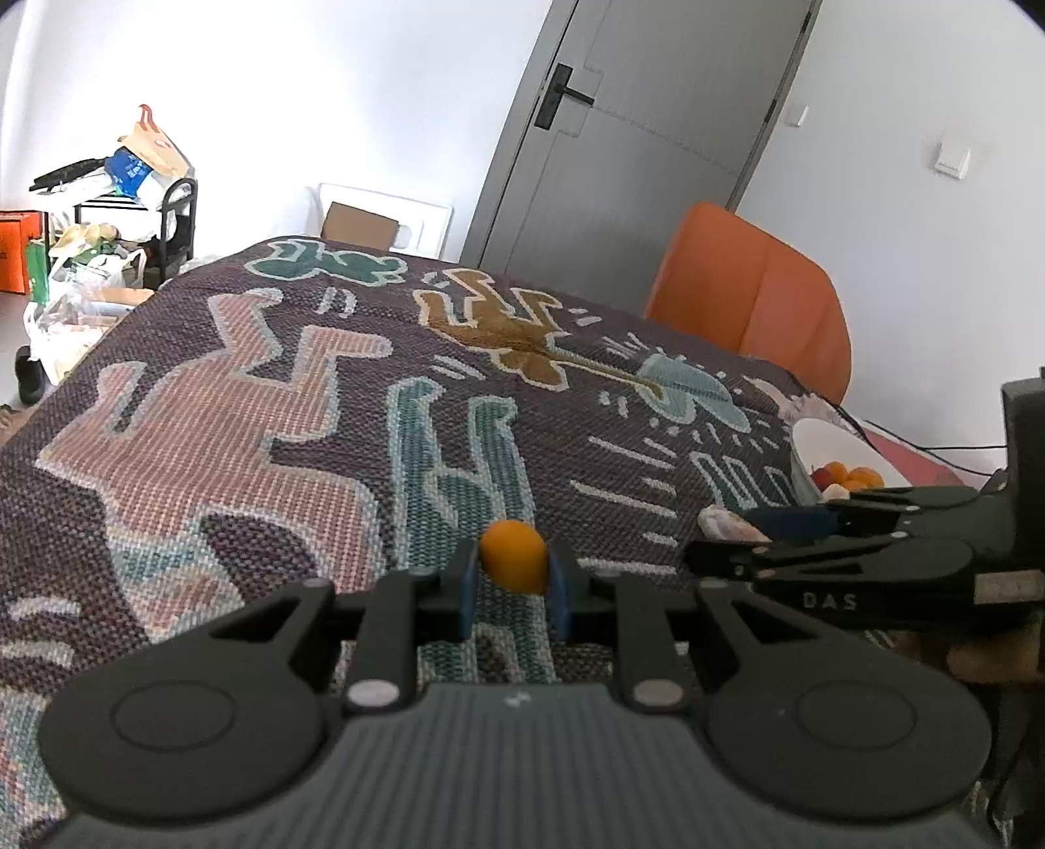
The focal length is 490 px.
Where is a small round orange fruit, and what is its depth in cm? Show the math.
Pixel: (513, 556)
Edge pixels: (514, 520), (514, 593)
Span in pixels = 593 - 520 = 73 px
Actual span ≈ 2.3 cm
Depth = focal length · actual span / span in pixels = 490 · 2.3 / 73 = 15.4 cm
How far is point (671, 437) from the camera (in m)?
0.316
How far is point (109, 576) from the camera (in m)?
0.117
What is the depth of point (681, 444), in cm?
31.4
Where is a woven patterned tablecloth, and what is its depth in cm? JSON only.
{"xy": [275, 405], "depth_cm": 21.4}
